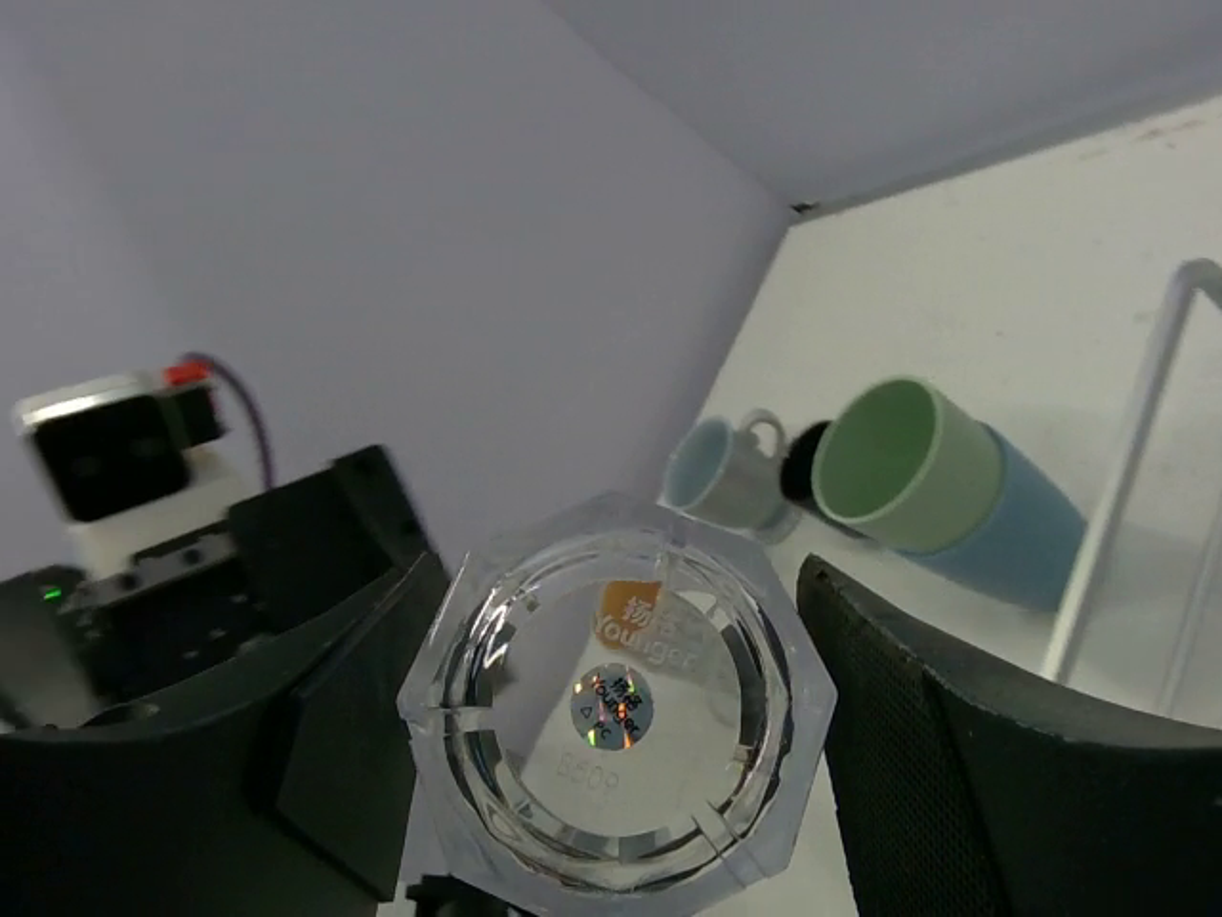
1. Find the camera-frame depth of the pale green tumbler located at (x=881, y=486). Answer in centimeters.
39.9 centimeters
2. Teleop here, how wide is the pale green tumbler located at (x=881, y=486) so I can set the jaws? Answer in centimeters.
8.9 centimeters
